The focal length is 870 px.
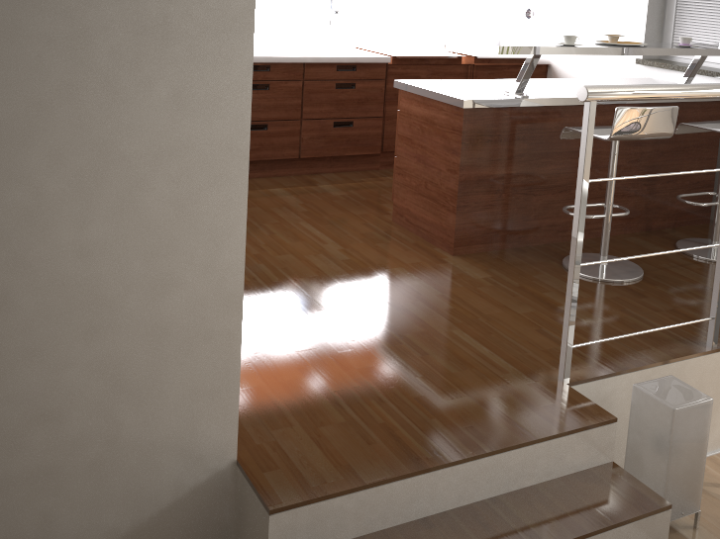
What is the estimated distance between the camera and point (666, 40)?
5523 mm

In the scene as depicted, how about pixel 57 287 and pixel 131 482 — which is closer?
pixel 57 287

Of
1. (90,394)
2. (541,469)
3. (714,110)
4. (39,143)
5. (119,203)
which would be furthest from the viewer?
(714,110)

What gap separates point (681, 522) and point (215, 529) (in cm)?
164

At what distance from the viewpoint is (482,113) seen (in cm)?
419

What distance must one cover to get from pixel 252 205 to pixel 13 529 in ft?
9.36

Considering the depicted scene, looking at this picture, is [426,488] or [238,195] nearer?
[238,195]

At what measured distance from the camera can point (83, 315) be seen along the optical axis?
7.40ft

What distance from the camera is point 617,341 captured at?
3513mm

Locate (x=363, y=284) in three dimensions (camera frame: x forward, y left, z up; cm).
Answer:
(395, -2, -6)

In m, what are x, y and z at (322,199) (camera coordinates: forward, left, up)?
(5.23, 0.23, 0.42)

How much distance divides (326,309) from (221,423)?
1169 mm

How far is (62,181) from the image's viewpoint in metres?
2.11

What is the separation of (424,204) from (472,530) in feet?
7.21

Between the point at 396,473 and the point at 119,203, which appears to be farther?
the point at 396,473

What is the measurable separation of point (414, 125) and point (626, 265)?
128cm

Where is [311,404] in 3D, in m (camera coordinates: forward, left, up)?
(2.92, 0.15, -0.42)

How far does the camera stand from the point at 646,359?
3.37 m

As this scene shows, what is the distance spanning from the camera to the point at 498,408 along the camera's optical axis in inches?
117

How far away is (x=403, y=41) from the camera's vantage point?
6.46m

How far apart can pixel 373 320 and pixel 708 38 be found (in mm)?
3157

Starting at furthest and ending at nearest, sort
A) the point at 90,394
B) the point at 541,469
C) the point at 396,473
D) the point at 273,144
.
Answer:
the point at 273,144
the point at 541,469
the point at 396,473
the point at 90,394

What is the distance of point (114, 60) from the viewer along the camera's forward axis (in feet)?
6.78
